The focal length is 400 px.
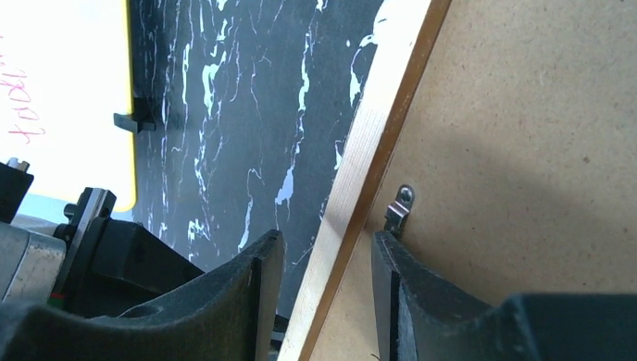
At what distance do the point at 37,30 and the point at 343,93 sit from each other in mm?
364

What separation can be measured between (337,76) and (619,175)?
120mm

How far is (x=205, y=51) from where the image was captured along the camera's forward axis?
305 millimetres

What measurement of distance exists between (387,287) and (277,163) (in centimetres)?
14.8

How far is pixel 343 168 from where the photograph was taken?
153 mm

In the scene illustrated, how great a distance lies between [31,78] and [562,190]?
19.15 inches

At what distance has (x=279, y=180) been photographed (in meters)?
0.235

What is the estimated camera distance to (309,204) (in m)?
0.210

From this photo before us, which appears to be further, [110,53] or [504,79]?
[110,53]

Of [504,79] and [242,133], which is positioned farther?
[242,133]

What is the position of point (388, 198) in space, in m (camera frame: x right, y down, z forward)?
(0.026, 0.007, 0.146)

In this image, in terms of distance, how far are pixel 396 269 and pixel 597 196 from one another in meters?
0.050

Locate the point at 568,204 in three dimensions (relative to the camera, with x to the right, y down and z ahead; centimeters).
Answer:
(6.2, 0.6, 9.4)

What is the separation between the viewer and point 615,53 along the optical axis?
0.083 metres

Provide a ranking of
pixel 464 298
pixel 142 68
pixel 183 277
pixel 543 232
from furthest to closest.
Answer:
pixel 142 68 > pixel 183 277 > pixel 543 232 > pixel 464 298

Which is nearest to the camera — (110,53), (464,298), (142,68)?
(464,298)

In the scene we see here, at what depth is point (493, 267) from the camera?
0.374 ft

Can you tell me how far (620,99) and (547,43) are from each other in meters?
0.022

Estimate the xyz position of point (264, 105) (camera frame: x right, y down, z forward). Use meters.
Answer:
(-0.031, -0.044, 0.238)

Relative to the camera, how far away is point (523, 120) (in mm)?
101

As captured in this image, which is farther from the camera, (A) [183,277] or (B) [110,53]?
(B) [110,53]

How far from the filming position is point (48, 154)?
1.516 ft

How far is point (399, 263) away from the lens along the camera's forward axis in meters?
0.103
